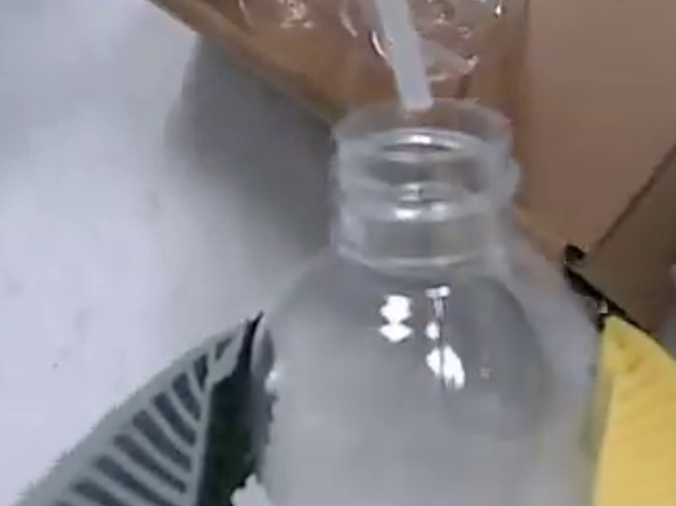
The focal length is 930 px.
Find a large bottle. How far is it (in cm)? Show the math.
Pixel: (428, 471)
Edge pixels: (273, 392), (586, 406)
Size in the image = sqrt((586 - 273)^2 + (406 - 392)^2) = 313 px
Real size ≈ 3.9 cm
Distance from the camera = focal length * real size / size in the image = 930 * 3.9 / 313 = 11.6 cm
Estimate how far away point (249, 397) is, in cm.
12.2
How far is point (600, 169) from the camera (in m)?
0.20
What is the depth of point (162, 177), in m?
0.26
